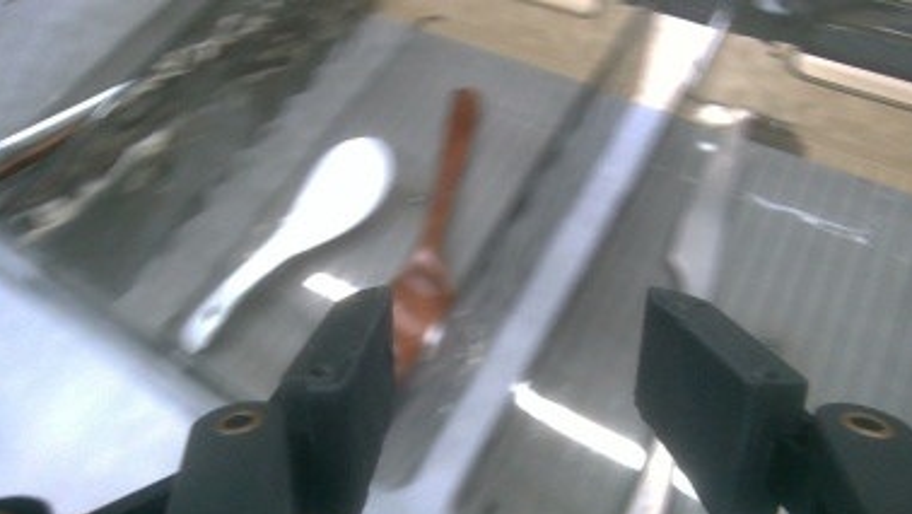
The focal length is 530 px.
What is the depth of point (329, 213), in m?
0.263
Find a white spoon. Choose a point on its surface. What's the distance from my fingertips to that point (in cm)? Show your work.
Where the fingertips would meet: at (511, 320), depth ~ 11.2 cm
White spoon: at (341, 196), depth ~ 26.3 cm
Ahead = object depth - fingertip depth = 26.3 - 11.2 = 15.1 cm
Right of the fingertips ~ -7.3 cm
Down from the fingertips ~ -5.3 cm
Straight-line distance = sqrt(ahead**2 + right**2 + down**2) = sqrt(15.1**2 + (-7.3)**2 + (-5.3)**2) = 17.6 cm
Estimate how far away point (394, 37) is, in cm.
33.3
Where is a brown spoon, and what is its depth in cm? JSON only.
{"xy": [423, 288], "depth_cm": 23.8}
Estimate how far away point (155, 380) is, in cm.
25.4
